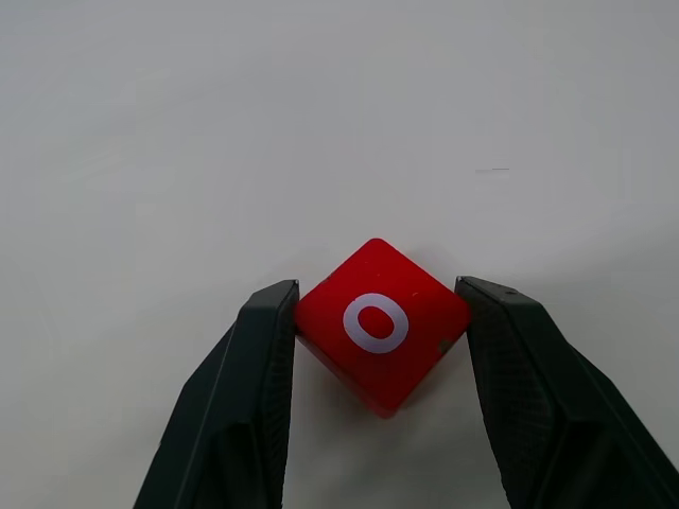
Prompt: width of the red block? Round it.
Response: 3 centimeters.

